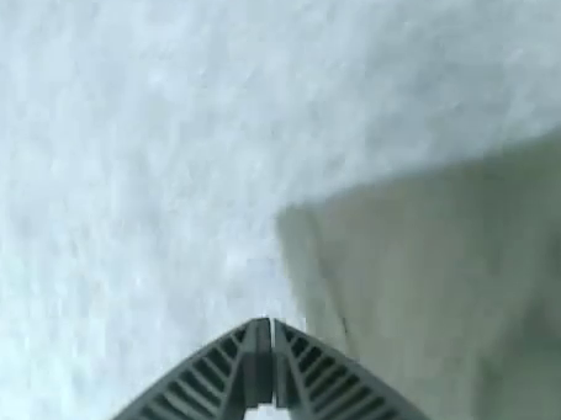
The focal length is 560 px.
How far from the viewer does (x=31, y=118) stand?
0.272m

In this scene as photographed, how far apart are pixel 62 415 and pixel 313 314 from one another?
0.447ft

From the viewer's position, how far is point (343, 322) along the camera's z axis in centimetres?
25.9

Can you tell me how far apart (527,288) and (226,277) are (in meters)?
0.137

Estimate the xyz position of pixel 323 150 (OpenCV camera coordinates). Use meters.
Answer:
(0.020, -0.027, 0.257)

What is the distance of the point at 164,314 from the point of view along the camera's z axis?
0.269 meters

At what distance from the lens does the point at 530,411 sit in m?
0.253

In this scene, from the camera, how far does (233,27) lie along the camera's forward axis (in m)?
0.254

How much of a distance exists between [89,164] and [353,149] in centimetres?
12.4

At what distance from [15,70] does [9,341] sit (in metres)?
0.132

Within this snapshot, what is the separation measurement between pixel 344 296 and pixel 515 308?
7.7 centimetres

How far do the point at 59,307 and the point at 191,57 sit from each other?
137 millimetres

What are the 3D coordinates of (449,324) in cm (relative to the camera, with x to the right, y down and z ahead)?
(7.8, 5.3, 25.4)

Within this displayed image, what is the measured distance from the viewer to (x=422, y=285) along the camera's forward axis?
253 mm

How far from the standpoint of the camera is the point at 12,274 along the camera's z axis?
0.914ft

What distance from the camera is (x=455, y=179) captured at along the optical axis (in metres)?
0.252

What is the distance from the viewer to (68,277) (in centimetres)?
27.6

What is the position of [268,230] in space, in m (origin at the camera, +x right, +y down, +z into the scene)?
(-0.006, 0.010, 0.261)
